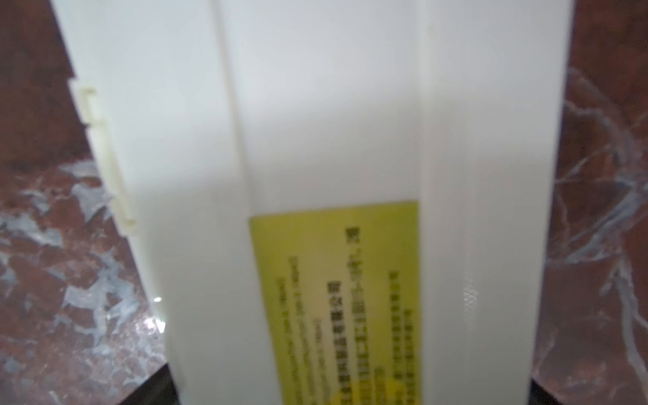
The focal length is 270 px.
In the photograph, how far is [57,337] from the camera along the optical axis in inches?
3.98

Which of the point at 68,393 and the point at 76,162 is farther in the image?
the point at 68,393

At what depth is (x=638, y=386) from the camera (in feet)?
0.31

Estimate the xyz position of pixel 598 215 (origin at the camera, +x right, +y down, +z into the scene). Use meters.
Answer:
(0.084, 0.004, 0.079)

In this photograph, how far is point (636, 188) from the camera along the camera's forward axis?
76mm

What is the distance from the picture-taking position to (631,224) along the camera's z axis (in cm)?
7.9

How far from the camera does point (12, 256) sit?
0.306 ft

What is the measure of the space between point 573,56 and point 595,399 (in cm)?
11.2

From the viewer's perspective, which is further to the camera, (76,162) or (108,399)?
(108,399)

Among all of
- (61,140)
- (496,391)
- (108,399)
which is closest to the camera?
(496,391)

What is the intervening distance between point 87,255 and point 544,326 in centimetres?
15.3

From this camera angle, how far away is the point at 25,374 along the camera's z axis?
0.11 metres

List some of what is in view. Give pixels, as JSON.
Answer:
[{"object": "closed dispenser", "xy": [335, 103]}]

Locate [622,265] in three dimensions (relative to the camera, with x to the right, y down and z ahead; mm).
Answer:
(95, 19, 82)

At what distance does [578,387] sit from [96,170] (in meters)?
0.18

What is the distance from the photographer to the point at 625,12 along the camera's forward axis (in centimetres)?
6.5

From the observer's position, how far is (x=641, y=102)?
70mm

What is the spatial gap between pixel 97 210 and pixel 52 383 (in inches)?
2.80
